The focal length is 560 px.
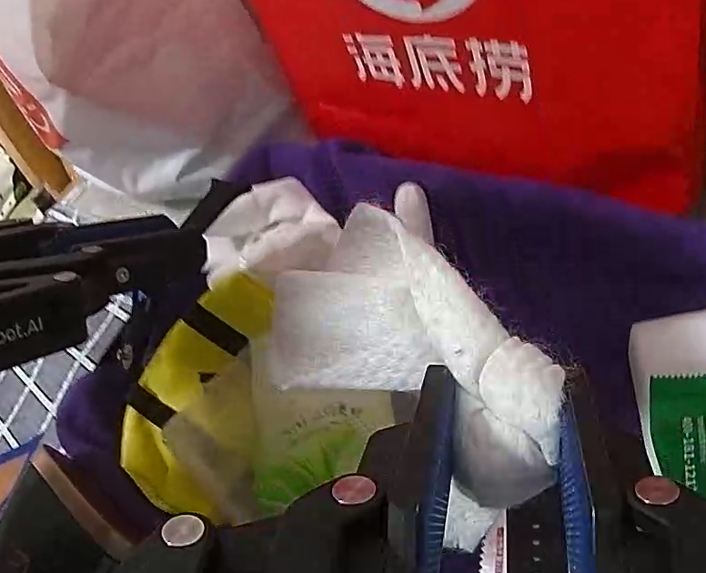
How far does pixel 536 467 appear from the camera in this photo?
4.20 inches

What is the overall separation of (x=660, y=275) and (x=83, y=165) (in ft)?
1.200

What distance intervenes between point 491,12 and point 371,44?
68 millimetres

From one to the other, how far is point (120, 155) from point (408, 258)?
271mm

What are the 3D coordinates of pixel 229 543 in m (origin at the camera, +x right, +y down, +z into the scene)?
(-0.020, 0.037, 0.076)

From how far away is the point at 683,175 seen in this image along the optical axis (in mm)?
201

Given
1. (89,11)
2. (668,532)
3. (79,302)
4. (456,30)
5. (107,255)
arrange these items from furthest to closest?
(89,11)
(456,30)
(107,255)
(79,302)
(668,532)

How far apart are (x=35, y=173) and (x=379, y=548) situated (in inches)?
38.72

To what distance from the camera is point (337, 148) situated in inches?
11.66

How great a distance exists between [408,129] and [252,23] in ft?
0.453

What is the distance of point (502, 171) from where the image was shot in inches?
10.05

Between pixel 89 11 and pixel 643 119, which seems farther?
pixel 89 11

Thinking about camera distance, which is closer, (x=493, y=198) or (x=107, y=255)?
(x=107, y=255)

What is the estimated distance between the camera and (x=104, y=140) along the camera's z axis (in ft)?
1.068

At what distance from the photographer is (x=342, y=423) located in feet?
0.656

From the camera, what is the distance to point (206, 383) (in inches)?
9.01

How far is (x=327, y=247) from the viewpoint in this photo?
0.257m

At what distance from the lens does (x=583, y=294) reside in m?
0.230

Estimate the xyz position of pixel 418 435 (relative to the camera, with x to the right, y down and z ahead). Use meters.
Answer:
(0.010, 0.026, 0.095)

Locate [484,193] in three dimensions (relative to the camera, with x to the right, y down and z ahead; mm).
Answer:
(60, -43, 250)

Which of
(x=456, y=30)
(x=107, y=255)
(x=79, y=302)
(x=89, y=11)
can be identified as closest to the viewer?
(x=79, y=302)

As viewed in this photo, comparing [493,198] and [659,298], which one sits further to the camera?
[493,198]

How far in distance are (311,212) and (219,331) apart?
0.077 m
